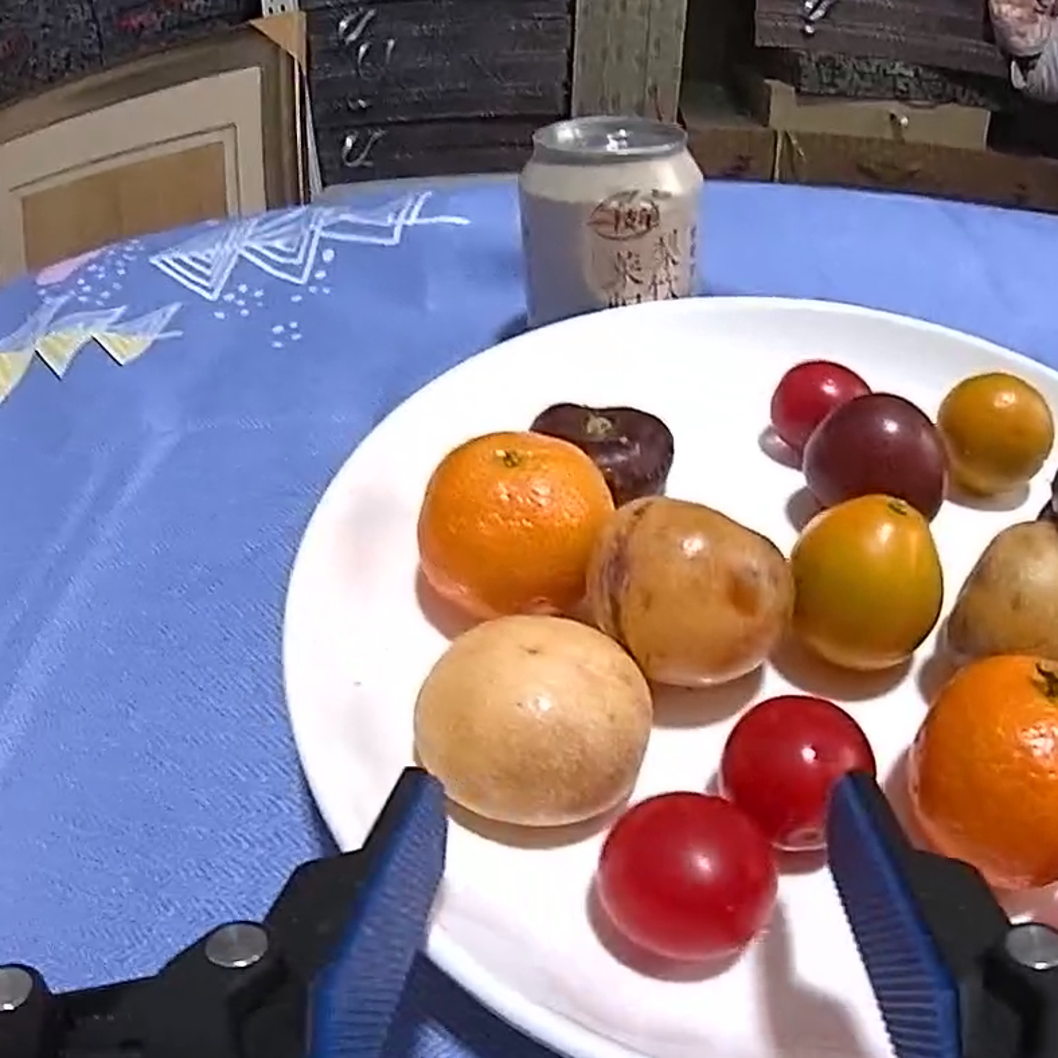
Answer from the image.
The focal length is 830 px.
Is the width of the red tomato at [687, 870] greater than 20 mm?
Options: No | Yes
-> Yes
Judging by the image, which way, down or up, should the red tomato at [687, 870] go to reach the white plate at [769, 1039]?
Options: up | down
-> down
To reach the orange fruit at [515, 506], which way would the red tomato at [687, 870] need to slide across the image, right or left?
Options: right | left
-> left
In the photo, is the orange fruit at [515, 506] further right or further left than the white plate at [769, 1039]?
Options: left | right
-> left
